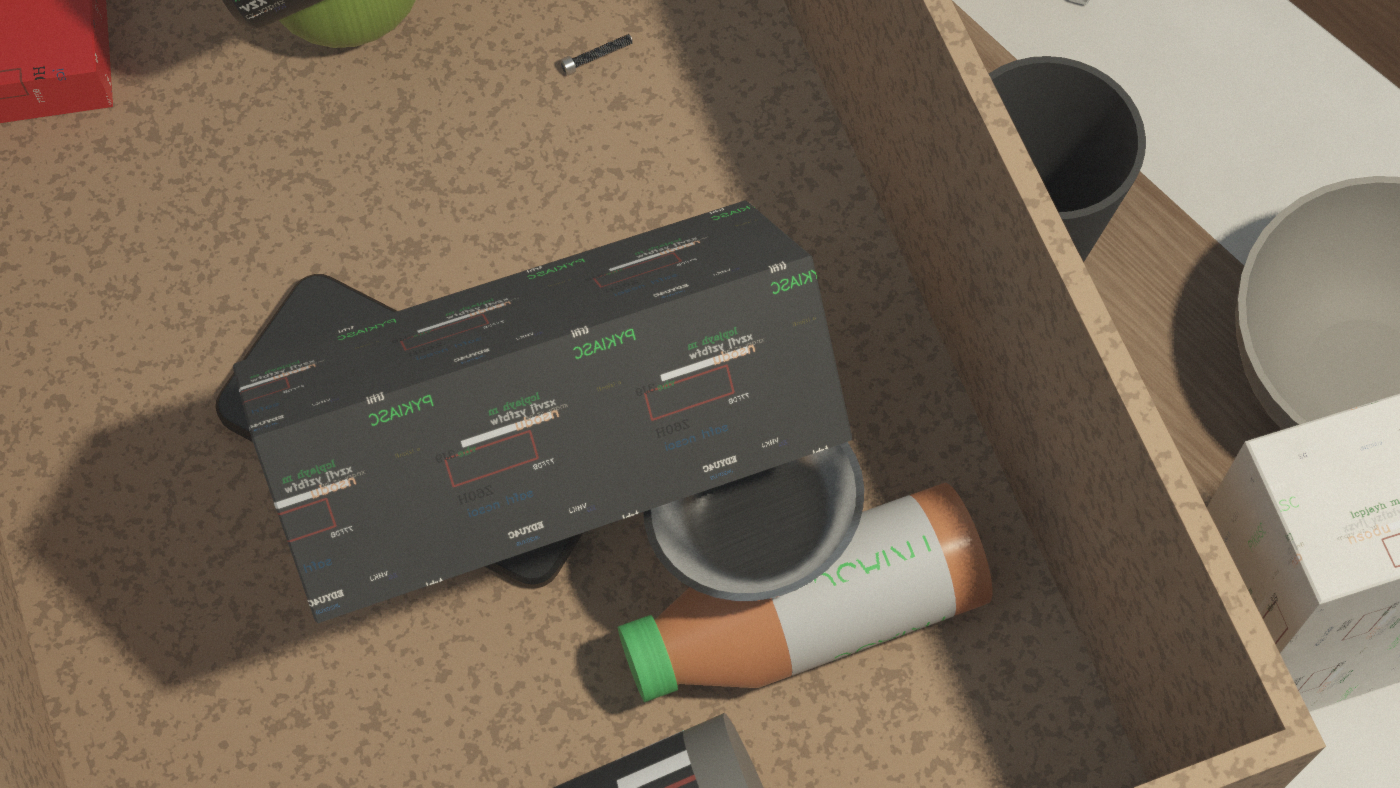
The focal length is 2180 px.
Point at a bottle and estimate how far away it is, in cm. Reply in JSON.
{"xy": [828, 617], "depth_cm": 80.3}
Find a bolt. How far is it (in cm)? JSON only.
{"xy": [594, 54], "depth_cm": 94.7}
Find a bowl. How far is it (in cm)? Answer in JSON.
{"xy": [762, 527], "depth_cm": 81.2}
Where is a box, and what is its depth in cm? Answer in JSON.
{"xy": [542, 405], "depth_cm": 73.2}
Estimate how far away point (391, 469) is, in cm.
72.4
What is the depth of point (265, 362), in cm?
76.8
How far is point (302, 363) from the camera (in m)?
0.76
